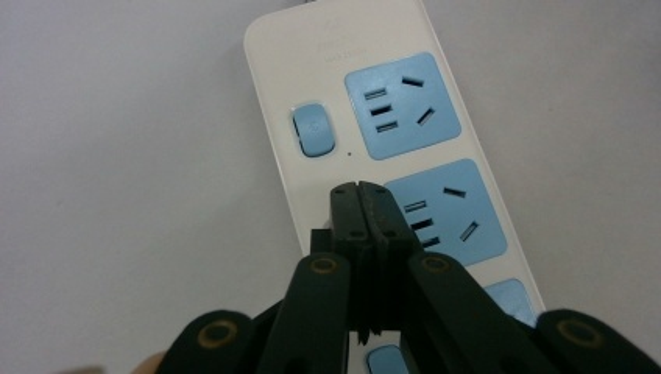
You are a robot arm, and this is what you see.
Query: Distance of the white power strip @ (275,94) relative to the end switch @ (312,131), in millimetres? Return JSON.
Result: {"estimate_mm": 21}
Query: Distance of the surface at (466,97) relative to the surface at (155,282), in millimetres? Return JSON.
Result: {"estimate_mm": 157}
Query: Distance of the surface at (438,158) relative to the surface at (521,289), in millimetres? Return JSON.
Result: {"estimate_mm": 51}
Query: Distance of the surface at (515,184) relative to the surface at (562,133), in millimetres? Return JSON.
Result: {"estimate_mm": 33}
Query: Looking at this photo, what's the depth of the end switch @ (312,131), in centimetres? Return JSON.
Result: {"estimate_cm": 12.0}
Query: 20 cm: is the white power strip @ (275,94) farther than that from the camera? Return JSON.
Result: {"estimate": false}
